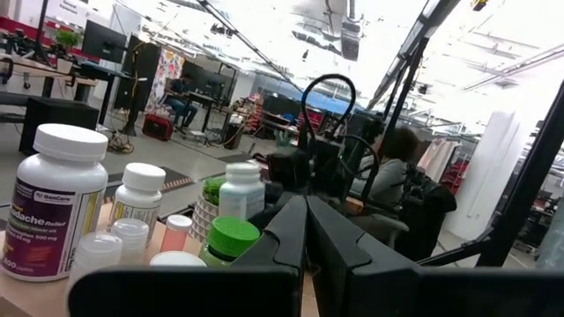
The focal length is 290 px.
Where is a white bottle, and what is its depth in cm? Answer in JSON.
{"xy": [137, 202], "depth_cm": 31.1}
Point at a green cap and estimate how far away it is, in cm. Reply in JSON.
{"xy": [233, 234], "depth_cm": 24.2}
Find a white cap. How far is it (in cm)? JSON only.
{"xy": [67, 142], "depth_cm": 22.6}
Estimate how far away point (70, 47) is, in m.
3.238
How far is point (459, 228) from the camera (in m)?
4.844
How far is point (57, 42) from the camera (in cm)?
315.5
